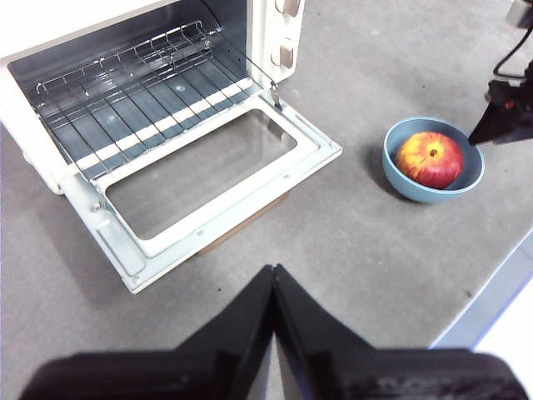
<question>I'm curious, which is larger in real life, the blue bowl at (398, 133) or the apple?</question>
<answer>The blue bowl</answer>
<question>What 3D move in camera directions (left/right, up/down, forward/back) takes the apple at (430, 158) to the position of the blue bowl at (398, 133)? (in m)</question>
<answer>Left 0.027m, up 0.036m and forward 0.033m</answer>
